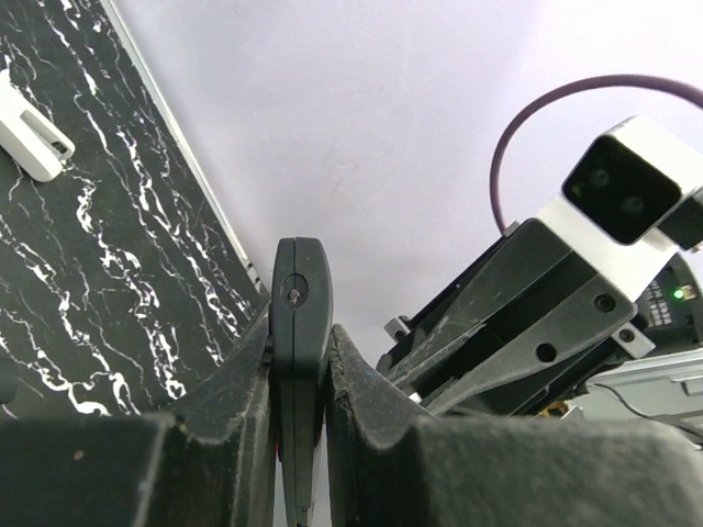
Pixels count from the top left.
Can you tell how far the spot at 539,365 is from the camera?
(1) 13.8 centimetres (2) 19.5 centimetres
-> (2)
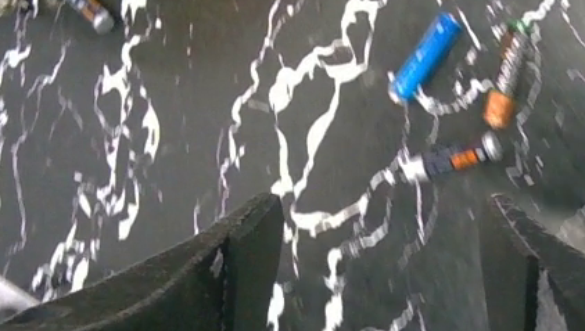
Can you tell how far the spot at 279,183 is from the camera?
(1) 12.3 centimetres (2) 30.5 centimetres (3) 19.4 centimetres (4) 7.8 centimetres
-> (2)
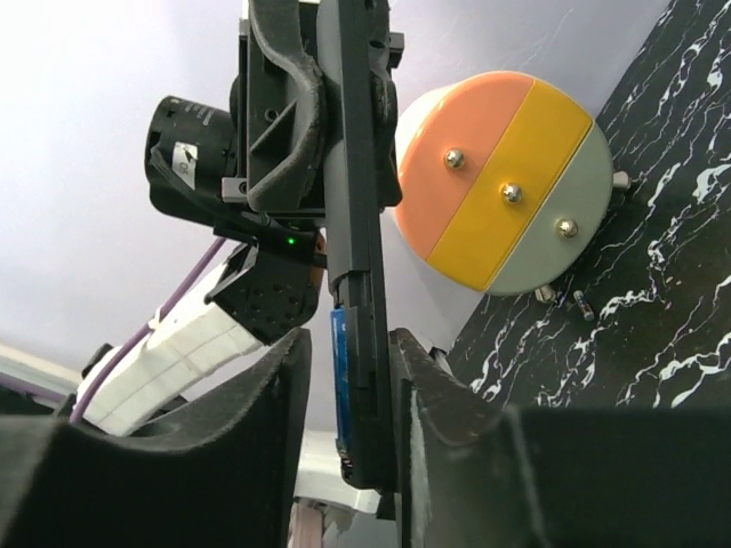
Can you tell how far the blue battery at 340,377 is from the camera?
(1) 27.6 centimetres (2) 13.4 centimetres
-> (2)
